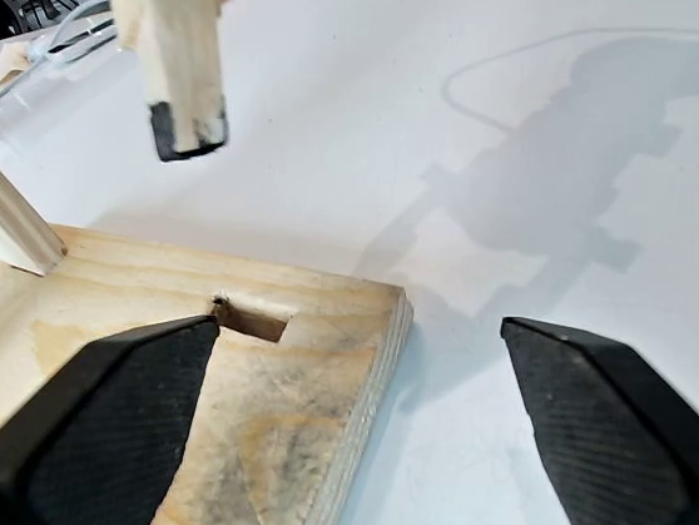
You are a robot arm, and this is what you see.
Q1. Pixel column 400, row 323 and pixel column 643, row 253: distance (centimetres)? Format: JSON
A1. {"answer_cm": 9.0}

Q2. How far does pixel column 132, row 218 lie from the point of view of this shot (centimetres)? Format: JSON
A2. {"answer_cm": 24.5}

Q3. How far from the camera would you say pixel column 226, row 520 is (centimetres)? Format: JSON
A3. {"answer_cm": 9.5}

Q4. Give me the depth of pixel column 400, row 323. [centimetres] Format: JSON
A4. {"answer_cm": 13.1}

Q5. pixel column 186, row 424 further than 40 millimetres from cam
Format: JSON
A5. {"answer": true}

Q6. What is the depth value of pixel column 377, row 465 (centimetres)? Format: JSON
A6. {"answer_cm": 11.1}

